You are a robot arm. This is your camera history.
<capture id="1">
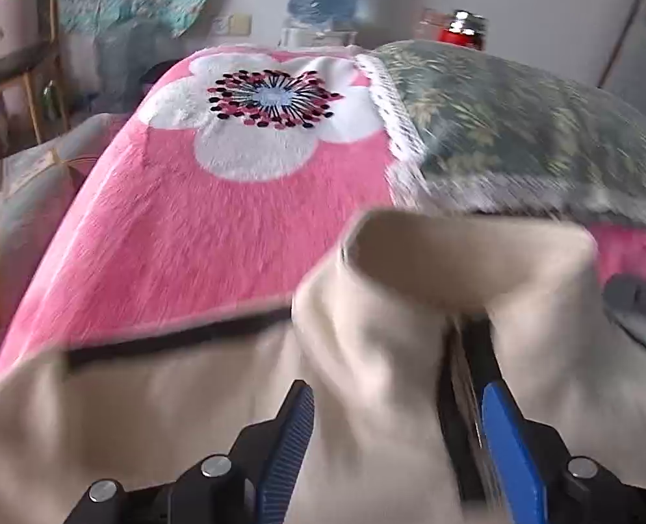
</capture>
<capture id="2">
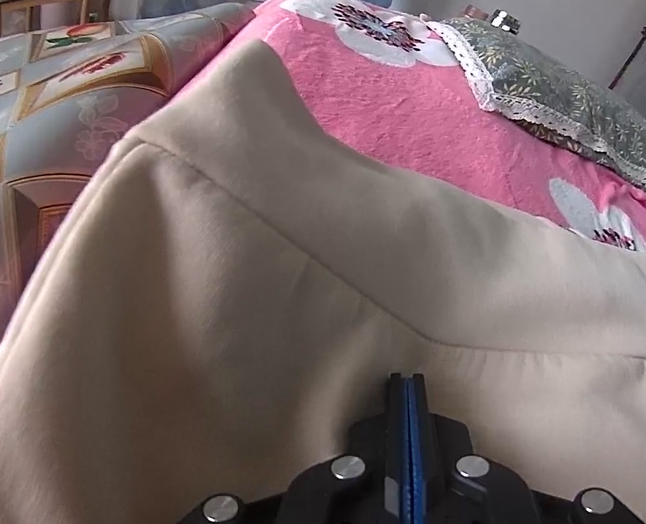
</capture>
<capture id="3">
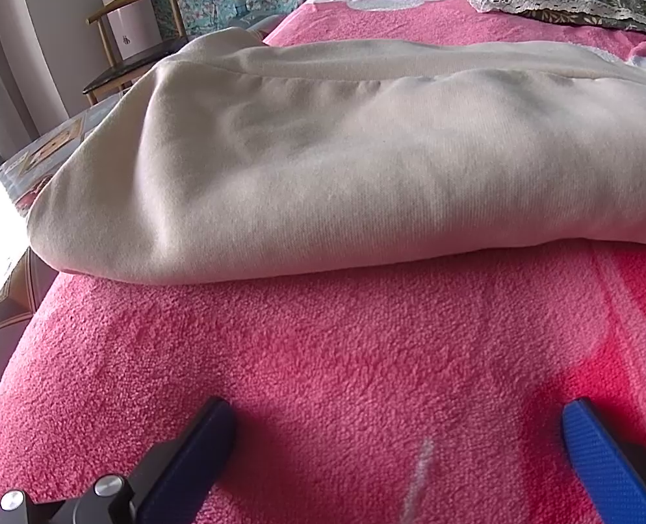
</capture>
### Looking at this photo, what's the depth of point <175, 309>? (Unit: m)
It's 0.142 meters away.

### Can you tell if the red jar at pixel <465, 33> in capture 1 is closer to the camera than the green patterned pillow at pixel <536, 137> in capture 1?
No

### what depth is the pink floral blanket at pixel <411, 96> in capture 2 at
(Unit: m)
Estimated at 0.335 meters.

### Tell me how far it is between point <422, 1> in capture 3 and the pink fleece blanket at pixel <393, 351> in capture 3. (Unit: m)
0.513 meters or so.

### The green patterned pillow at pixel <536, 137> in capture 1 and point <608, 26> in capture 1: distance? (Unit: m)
Around 1.691 meters, point to point.

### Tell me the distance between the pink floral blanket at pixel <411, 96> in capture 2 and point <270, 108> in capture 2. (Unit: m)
About 0.242 meters, straight-line.

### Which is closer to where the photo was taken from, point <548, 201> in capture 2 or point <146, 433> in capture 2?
That would be point <146, 433> in capture 2.

